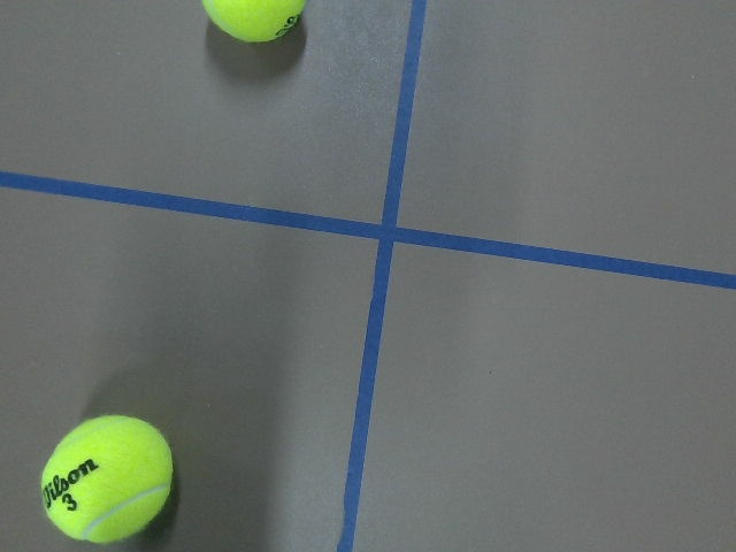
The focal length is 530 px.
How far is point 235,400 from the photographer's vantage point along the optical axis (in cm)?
35.0

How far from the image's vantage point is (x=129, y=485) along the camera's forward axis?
0.944ft

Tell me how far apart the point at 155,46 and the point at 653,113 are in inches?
13.89

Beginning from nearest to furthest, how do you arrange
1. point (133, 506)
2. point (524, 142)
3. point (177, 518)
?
point (133, 506) → point (177, 518) → point (524, 142)

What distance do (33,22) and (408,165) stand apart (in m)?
0.274

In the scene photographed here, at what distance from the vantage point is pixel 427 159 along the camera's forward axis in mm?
368

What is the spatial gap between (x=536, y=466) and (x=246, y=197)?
0.267 metres

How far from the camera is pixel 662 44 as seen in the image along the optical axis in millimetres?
383

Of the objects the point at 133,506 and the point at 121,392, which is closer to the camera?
the point at 133,506

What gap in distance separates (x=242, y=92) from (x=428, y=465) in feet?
0.927

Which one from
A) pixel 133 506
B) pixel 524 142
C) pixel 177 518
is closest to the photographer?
pixel 133 506

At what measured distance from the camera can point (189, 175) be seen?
1.177ft

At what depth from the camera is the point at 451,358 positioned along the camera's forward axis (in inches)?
14.16

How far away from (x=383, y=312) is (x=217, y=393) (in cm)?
12.2

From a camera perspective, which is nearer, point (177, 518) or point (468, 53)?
point (177, 518)

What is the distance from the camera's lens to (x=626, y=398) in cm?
36.4

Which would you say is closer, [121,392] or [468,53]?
[121,392]

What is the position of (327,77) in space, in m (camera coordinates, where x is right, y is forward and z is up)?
(-0.028, 0.368, 0.136)

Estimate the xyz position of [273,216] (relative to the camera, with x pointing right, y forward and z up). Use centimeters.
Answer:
(-6.4, 36.0, 3.9)

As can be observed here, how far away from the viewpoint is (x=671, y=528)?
0.360 meters

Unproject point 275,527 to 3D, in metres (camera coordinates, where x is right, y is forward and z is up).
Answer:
(-0.061, 0.346, -0.166)

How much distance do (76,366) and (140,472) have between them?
97 millimetres

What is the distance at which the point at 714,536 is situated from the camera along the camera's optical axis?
361mm
